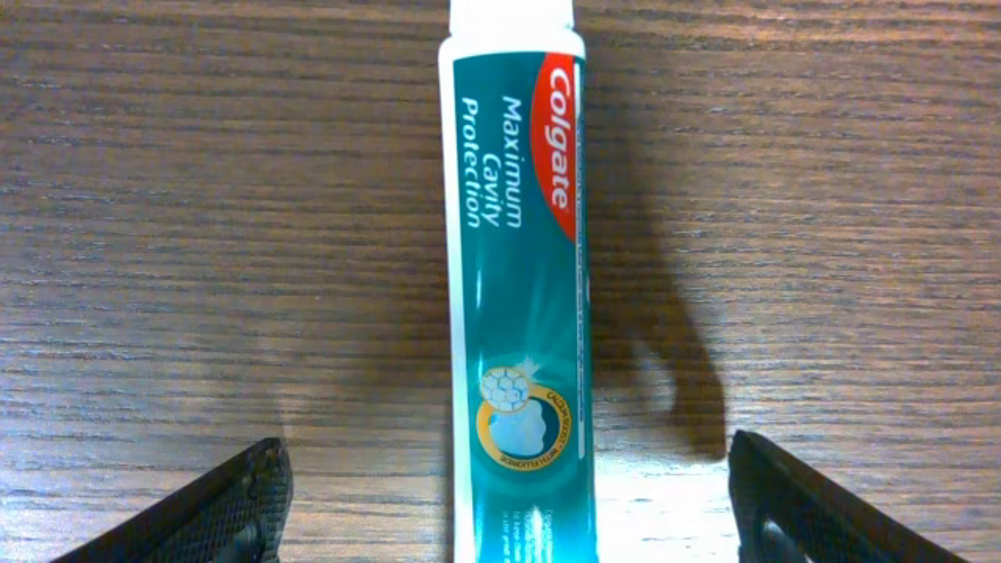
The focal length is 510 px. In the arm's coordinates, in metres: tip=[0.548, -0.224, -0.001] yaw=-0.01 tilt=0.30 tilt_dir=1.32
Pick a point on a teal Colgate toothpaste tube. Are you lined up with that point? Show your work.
Teal Colgate toothpaste tube: at (512, 49)
Where the gripper would land: (494, 465)
Offset right in the image ≈ 0.001 m
Offset up in the image ≈ 0.069 m
Image right, in the arm's axes = (cos(yaw), sin(yaw)) = (cos(-0.01), sin(-0.01)) = (1.000, -0.010)
Image up, in the arm's axes = (-sin(yaw), cos(yaw)) = (0.010, 1.000)
Move = offset right * image right + offset up * image up = 0.001 * (1.000, -0.010) + 0.069 * (0.010, 1.000) = (0.002, 0.069) m
Goal = tip + move = (0.548, -0.224) + (0.002, 0.069) = (0.550, -0.155) m
Distance to move = sqrt(0.002^2 + 0.069^2) = 0.069 m
Lined up (within 0.02 m)? 0.069 >= 0.02, so no
